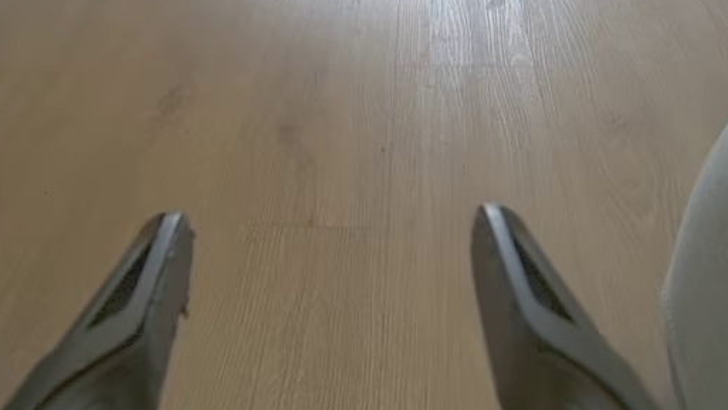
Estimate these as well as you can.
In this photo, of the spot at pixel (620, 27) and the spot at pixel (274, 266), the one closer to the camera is the spot at pixel (274, 266).
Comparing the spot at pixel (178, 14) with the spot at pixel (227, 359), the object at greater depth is the spot at pixel (178, 14).
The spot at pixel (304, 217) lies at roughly 71 centimeters from the camera.
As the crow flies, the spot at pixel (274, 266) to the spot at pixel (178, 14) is 53 centimeters.
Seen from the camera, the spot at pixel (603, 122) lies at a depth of 79 centimeters.
